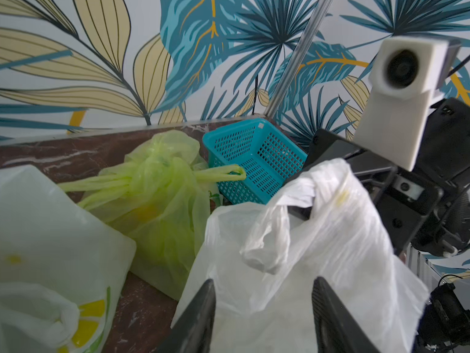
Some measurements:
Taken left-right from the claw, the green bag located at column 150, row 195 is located 155 millimetres left.
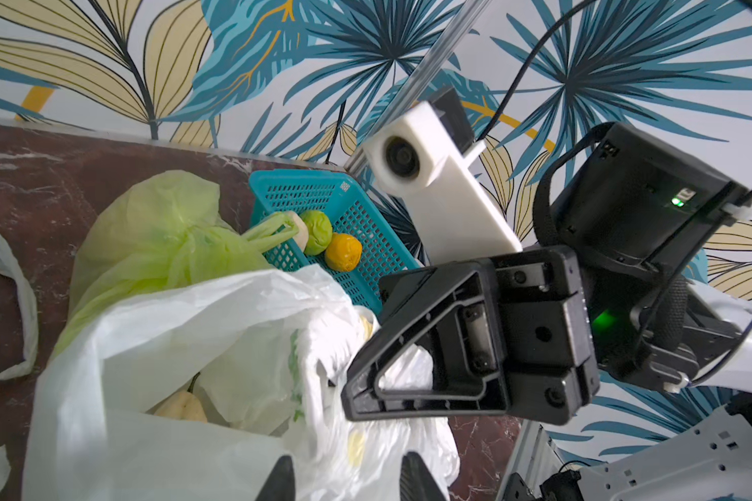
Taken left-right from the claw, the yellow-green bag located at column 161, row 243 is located 155 millimetres left.
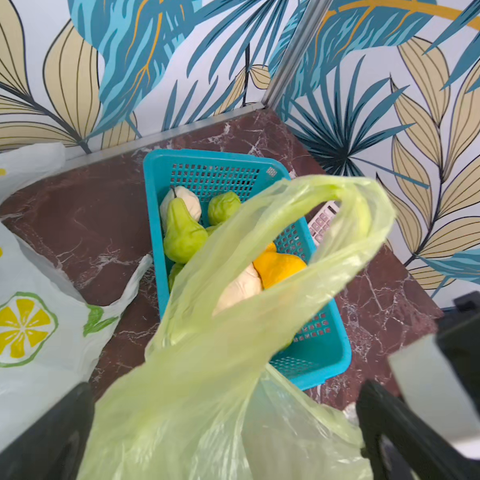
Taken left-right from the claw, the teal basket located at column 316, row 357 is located 134 millimetres right.
